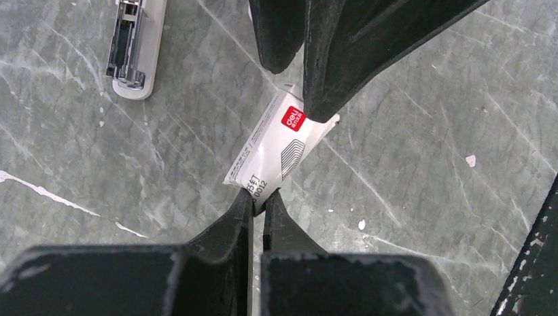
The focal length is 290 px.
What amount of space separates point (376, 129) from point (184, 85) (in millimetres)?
160

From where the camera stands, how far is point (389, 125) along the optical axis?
0.798 feet

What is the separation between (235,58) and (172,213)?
13.5 centimetres

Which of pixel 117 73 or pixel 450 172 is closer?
pixel 117 73

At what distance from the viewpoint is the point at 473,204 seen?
0.809ft

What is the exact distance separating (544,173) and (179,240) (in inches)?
12.27

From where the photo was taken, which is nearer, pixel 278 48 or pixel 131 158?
pixel 278 48

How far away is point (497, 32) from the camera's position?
24.6 cm

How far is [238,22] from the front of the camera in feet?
0.78

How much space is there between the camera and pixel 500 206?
0.813 feet

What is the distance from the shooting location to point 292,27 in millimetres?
127

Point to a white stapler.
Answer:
[132, 43]

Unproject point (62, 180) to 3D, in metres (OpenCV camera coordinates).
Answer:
(-0.175, 0.018, 0.232)

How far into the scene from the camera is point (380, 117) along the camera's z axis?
243 mm

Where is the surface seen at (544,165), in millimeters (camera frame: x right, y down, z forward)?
(225, 6, 249)

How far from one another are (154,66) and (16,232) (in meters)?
0.17

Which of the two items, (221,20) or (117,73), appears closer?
(117,73)

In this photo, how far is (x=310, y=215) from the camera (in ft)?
0.79
